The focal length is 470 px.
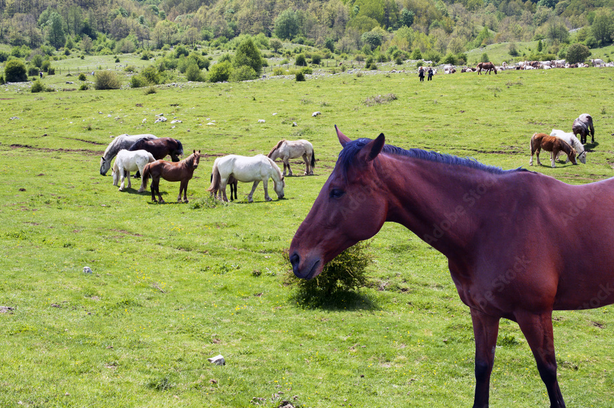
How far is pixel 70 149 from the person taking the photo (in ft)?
113

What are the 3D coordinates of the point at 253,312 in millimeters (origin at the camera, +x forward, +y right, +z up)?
(10310, -1161, -2369)

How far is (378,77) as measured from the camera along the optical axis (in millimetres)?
60215

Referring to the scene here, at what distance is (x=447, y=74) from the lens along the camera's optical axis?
5894cm

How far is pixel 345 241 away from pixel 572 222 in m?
2.20

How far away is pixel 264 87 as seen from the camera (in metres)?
59.8

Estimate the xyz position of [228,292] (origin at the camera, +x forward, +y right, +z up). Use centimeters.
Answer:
(1150, -191, -215)

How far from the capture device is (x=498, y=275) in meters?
4.16

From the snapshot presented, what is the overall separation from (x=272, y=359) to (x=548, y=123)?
34.3 m

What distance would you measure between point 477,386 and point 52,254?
12267 millimetres

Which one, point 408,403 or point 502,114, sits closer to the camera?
point 408,403

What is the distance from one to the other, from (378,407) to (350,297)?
176 inches

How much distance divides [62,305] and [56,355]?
2.68 meters

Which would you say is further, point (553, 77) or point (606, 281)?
point (553, 77)

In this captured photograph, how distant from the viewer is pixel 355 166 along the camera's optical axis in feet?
13.3

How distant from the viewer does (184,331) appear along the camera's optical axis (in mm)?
9066

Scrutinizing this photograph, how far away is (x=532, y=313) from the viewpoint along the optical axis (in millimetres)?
4198

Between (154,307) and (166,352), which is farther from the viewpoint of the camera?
(154,307)

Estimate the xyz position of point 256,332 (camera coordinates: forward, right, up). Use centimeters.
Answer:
(928, -98, -252)

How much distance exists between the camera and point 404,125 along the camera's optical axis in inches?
1483

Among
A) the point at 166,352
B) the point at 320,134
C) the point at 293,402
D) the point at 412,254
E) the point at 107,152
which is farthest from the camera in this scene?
the point at 320,134

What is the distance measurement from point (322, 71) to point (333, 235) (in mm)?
75284

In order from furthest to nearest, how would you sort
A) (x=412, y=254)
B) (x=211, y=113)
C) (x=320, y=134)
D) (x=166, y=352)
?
(x=211, y=113), (x=320, y=134), (x=412, y=254), (x=166, y=352)
